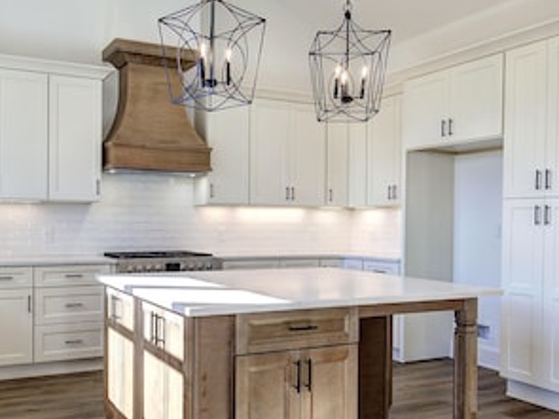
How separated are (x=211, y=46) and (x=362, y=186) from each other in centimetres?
368

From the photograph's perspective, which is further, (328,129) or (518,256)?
(328,129)

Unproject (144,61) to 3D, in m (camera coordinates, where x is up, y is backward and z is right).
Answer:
(1.27, -4.95, -1.17)

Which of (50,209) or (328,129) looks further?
(328,129)

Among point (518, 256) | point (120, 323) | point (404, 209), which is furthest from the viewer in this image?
point (404, 209)

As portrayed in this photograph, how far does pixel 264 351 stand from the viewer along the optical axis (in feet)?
7.97

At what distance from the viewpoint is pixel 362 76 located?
117 inches

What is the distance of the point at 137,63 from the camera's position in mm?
4930

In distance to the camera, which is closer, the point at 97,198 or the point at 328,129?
the point at 97,198

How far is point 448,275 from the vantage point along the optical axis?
5.74 meters

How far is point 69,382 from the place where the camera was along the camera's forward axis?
431cm

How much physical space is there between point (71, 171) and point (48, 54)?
1.11 meters

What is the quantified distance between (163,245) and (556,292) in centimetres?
318

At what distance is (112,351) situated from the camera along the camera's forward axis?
3118mm

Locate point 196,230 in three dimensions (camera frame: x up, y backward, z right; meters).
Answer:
(-0.21, -5.66, -0.83)

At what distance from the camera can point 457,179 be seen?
5.71 m

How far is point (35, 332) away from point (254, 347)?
2.64 m

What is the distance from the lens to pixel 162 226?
5441 millimetres

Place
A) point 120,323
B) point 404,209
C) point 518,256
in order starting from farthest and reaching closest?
point 404,209
point 518,256
point 120,323

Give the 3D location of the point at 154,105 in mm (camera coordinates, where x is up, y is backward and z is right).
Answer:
(898, -4978, -1096)

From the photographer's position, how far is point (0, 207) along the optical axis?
4.64 m

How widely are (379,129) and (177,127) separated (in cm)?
200

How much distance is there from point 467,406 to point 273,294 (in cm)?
117
